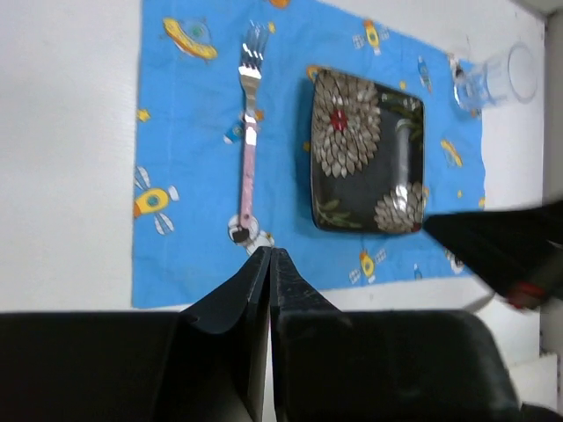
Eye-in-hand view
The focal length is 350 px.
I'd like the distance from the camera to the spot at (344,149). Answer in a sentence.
I'd say 433 mm.
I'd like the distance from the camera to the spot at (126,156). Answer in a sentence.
I'd say 316 mm.
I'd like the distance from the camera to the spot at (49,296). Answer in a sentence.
I'd say 286 mm.
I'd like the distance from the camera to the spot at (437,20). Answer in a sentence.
I'd say 539 mm.
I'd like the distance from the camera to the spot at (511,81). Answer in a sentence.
I'd say 502 mm.
